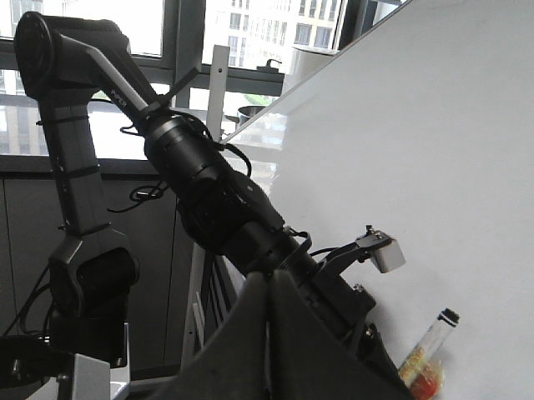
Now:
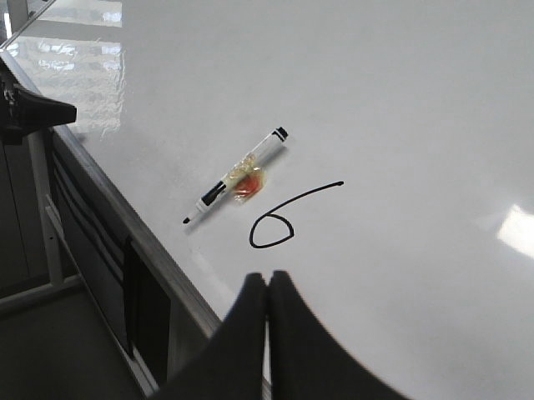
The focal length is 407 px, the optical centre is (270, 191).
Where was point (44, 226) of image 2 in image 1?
[188, 320]
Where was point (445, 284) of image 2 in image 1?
out of view
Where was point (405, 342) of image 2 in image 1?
out of view
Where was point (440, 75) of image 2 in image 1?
out of view
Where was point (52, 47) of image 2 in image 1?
hidden
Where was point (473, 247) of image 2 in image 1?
out of view
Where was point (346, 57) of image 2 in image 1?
out of view
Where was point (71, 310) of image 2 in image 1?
out of view
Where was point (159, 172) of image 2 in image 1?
hidden
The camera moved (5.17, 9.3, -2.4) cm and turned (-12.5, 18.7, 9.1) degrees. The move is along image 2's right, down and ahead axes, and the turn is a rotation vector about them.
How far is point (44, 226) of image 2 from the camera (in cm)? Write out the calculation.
Match in image 1: (188, 320)
Lens distortion: small
Without the rotation = (188, 320) rotated by (12.5, -18.7, -9.1) degrees = (60, 259)
Shift in y = 259 − 226 = 33 px
Pixels from centre = 259 − 191 = 68 px
Depth = (focal length × move down − pixels from centre × move ahead) / shift = (407 × 9.3 − 68 × (-2.4)) / 33 = (3785.1 − (-163.2)) / 33 = 3948.3 / 33 = 119.6 cm
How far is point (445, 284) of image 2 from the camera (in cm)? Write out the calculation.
Match in image 1: out of view, so can't triangulate
Depth by eye ≈ 31.4 cm
